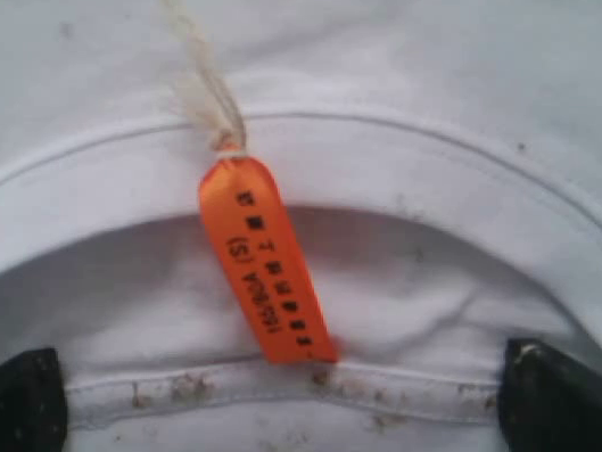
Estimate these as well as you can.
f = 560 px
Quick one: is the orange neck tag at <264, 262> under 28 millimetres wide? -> yes
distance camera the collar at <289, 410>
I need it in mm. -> 127 millimetres
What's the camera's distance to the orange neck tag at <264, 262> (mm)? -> 102 millimetres
